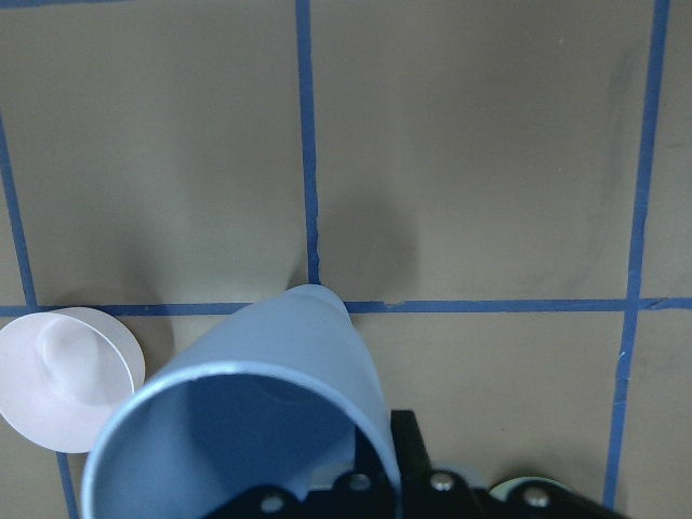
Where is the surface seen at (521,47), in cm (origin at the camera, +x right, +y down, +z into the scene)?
(11.9, -14.6, 34.2)

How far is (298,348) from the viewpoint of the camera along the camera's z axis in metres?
0.15

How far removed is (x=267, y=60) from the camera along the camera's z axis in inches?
14.01

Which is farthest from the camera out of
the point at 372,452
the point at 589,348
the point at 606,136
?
the point at 589,348

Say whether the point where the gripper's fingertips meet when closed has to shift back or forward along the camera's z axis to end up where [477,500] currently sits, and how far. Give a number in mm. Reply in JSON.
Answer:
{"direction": "back", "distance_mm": 51}

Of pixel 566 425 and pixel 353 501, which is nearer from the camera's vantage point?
pixel 353 501

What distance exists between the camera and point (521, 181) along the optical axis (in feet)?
1.19

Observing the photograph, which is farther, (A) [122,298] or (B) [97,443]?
(A) [122,298]

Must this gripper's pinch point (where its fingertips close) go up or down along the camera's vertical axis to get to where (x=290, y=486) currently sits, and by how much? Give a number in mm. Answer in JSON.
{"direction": "down", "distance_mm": 28}

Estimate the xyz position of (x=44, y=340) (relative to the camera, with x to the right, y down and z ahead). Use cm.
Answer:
(-25.1, 6.5, 41.5)

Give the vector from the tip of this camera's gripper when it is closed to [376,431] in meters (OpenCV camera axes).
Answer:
(-0.005, -0.014, -0.032)

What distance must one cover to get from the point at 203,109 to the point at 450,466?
1.145 ft

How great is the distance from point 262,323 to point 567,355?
0.31m

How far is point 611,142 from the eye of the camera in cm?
35.3

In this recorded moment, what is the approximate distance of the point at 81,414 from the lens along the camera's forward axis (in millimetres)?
430

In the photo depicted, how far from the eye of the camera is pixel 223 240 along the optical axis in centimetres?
39.0

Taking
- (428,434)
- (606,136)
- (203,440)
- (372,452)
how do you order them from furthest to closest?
(428,434) > (606,136) > (203,440) > (372,452)

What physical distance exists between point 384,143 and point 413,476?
0.28m

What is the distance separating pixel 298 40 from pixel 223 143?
9.1 centimetres

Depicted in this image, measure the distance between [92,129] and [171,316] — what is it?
6.13 inches

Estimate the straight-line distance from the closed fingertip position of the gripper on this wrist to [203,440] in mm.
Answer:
76

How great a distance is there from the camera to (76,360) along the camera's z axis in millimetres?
419

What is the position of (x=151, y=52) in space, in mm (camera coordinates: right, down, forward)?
(-141, -150, 360)

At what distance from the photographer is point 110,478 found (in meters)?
0.14

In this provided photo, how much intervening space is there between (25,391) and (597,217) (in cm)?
47.1

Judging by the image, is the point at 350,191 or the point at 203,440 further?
the point at 350,191

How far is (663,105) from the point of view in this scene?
345mm
